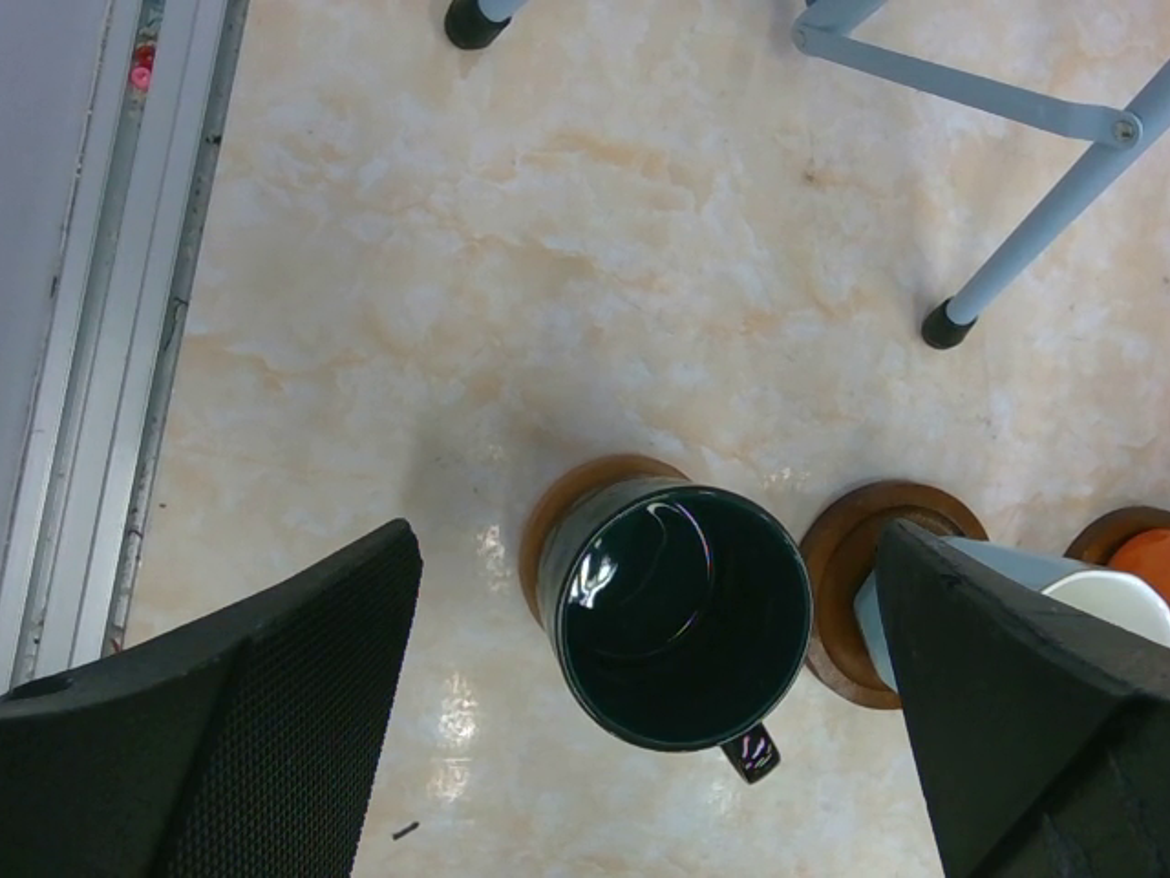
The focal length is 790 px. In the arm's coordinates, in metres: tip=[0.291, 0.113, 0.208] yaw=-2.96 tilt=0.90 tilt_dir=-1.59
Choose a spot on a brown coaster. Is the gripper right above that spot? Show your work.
Brown coaster: pixel (840, 544)
Where the gripper would land: (531, 484)
Gap right in the image ≈ 0.140 m
Gap up in the image ≈ -0.028 m
Image right, in the arm's axes = (cos(yaw), sin(yaw)) = (cos(-2.96), sin(-2.96)) = (-0.984, -0.181)
Image up, in the arm's axes = (-sin(yaw), cos(yaw)) = (0.181, -0.984)
Move = gap right × image right + gap up × image up = 0.140 × (-0.984, -0.181) + (-0.028) × (0.181, -0.984) = (-0.143, 0.002) m
Goal = tip + move = (0.291, 0.113) + (-0.143, 0.002) = (0.148, 0.115) m
Length of the move = √((-0.143)² + 0.002²) = 0.143 m
Lined up (within 0.02 m)? 0.143 ≥ 0.02, so no
